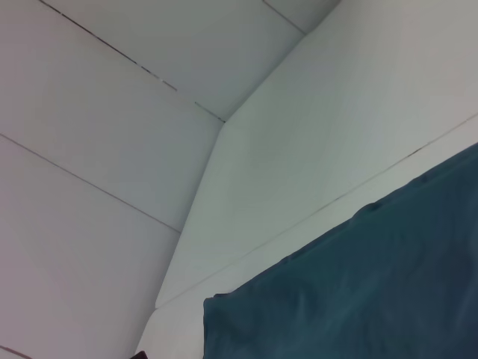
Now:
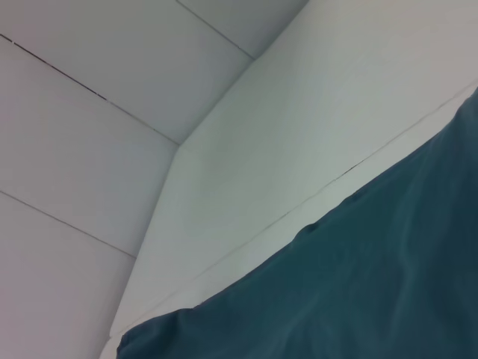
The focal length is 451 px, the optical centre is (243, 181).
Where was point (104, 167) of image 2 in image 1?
[151, 142]
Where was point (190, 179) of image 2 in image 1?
[235, 156]
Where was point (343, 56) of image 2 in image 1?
[408, 28]
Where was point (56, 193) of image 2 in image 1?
[105, 166]
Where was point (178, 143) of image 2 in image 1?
[222, 120]
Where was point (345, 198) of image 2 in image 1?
[411, 179]
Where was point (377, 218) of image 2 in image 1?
[450, 202]
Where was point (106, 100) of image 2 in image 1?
[153, 75]
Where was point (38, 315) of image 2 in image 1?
[87, 285]
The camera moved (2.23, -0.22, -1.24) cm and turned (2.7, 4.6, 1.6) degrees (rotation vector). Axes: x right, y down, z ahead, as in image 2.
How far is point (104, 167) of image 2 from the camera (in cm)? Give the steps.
In image 1: (151, 142)
Lens distortion: small
Without the rotation = (151, 142) rotated by (-2.7, -4.6, -1.6) degrees = (112, 166)
Parallax in x = 112 − 104 = 8 px, too small to triangulate
Estimated depth ≈ 116.3 cm
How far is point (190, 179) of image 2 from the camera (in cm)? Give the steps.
In image 1: (235, 156)
Lens distortion: small
Without the rotation = (235, 156) rotated by (-2.7, -4.6, -1.6) degrees = (198, 178)
Parallax in x = 198 − 190 = 8 px, too small to triangulate
Estimated depth ≈ 104.4 cm
